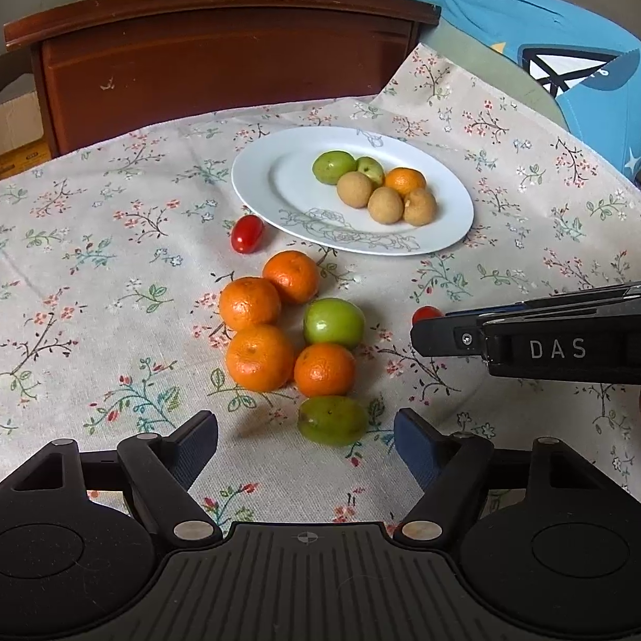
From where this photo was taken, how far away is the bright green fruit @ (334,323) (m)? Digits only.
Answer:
0.196
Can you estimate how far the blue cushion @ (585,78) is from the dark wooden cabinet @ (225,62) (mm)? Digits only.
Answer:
372
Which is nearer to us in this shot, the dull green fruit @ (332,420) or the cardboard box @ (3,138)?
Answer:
dull green fruit
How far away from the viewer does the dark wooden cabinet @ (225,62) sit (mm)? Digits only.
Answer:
340
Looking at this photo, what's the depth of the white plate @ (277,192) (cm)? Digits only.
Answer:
29.6
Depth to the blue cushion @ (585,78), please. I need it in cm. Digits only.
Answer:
25.2
